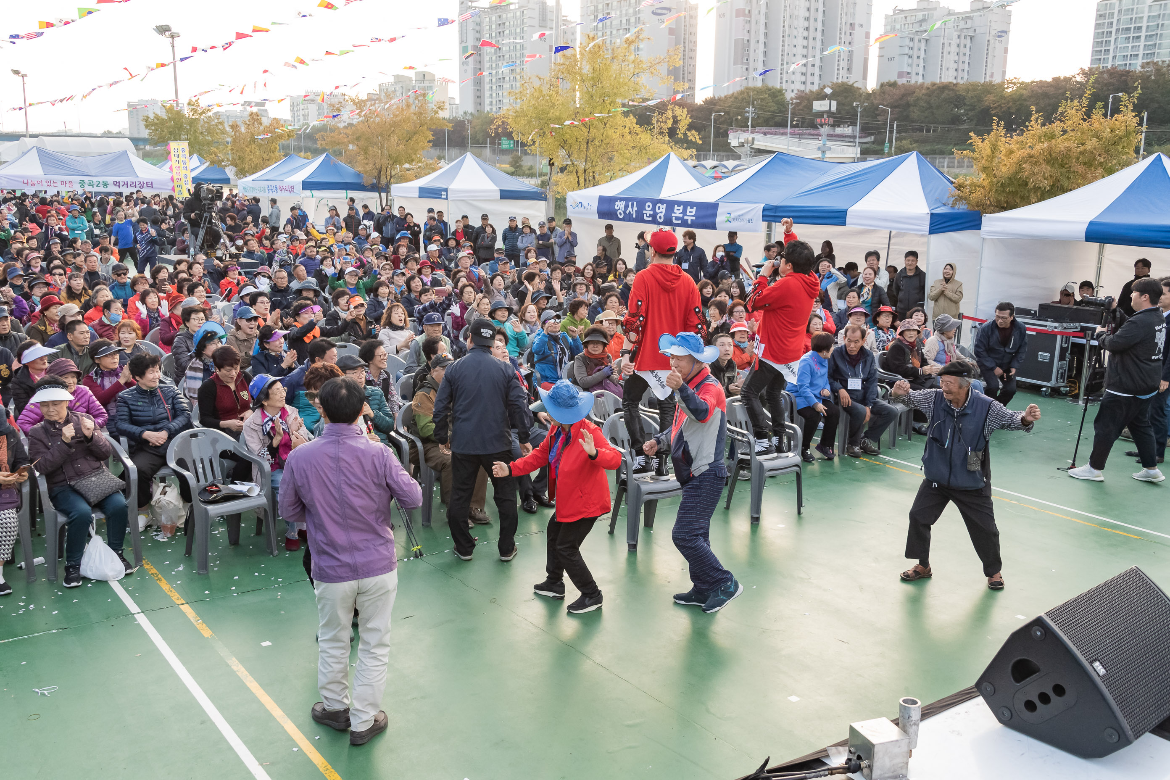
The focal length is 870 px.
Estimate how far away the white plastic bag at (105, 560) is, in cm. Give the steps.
Edges: (97, 535), (97, 580)
Actual size ≈ 29.1 cm
Size in pixels = 580 - 535 = 45 px
Depth = focal length * actual size / size in pixels = 870 * 29.1 / 45 = 562.6 cm
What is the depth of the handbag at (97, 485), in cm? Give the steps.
Edges: (87, 502), (123, 481)
Actual size ≈ 27.5 cm
Size in pixels = sqrt((123 - 87)^2 + (502 - 481)^2) = 42 px
Depth = focal length * actual size / size in pixels = 870 * 27.5 / 42 = 569.6 cm
